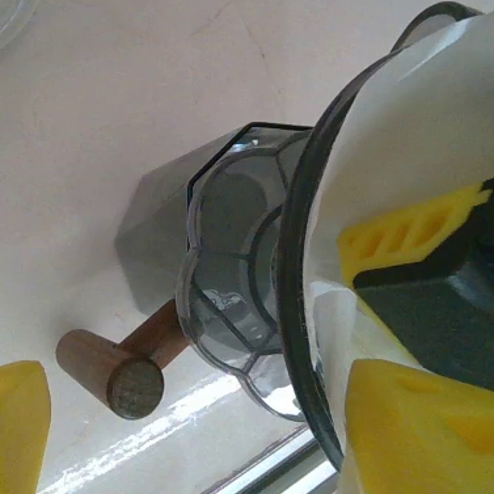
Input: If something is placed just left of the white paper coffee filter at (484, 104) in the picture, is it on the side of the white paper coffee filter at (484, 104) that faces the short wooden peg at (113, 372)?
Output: yes
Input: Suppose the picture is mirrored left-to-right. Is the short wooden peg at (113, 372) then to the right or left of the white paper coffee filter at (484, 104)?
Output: right
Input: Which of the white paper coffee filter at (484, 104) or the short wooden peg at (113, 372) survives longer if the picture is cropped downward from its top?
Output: the short wooden peg
